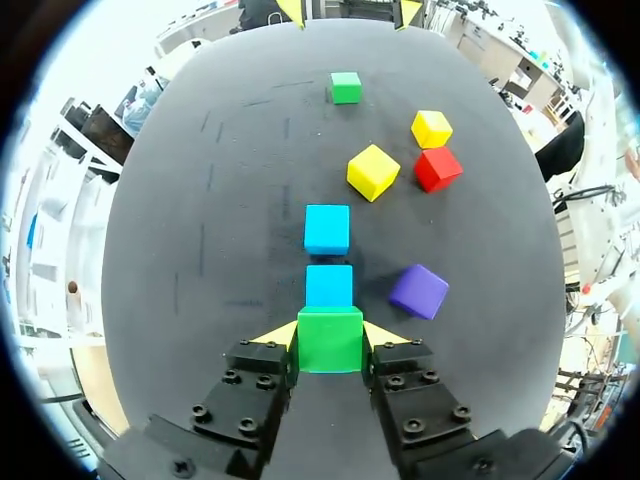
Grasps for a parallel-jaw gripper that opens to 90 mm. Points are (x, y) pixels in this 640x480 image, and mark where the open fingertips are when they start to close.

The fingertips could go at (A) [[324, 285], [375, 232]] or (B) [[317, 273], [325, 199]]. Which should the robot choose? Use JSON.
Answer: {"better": "B", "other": "slips"}

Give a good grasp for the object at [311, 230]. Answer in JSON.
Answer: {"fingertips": [[294, 235], [360, 235]]}

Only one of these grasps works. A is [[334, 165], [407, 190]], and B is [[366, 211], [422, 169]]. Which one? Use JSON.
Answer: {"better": "A", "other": "blocked"}

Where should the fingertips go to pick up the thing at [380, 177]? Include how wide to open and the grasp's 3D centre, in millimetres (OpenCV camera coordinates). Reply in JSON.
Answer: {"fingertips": [[331, 165], [409, 192]], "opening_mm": 74, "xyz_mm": [36, -58, 176]}

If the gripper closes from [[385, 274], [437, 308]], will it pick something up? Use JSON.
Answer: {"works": true}

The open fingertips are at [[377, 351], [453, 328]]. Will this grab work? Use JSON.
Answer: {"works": false, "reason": "misses"}

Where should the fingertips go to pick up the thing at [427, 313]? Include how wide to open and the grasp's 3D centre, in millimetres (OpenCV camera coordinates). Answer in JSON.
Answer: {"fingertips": [[396, 326], [432, 263]], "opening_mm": 58, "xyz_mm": [68, 40, 154]}

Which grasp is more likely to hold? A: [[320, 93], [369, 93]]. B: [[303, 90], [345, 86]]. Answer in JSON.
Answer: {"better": "A", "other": "finger_hits_object"}

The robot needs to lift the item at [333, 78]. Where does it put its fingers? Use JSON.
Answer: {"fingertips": [[322, 94], [366, 92]]}

